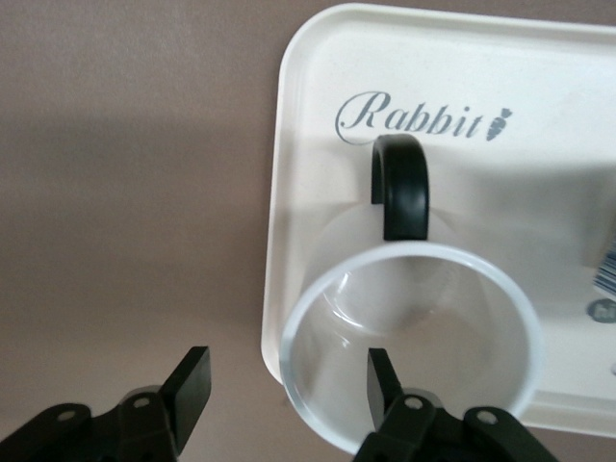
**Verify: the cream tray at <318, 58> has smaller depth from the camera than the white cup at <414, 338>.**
Yes

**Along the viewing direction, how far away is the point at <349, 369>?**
194 mm from the camera.

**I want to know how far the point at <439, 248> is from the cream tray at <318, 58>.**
About 116 mm.

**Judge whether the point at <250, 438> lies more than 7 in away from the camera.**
Yes

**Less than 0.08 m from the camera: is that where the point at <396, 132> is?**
No

